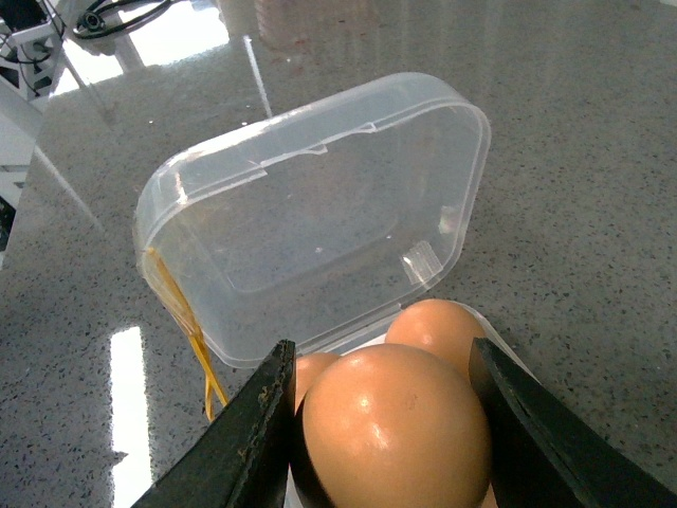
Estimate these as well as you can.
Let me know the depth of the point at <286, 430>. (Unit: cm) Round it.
9 centimeters
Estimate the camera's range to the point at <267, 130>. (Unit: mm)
103 millimeters
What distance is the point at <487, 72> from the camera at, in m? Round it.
0.39 meters
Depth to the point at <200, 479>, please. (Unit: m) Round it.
0.06 meters
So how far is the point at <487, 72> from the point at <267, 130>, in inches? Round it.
14 inches
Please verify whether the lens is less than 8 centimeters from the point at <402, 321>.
no
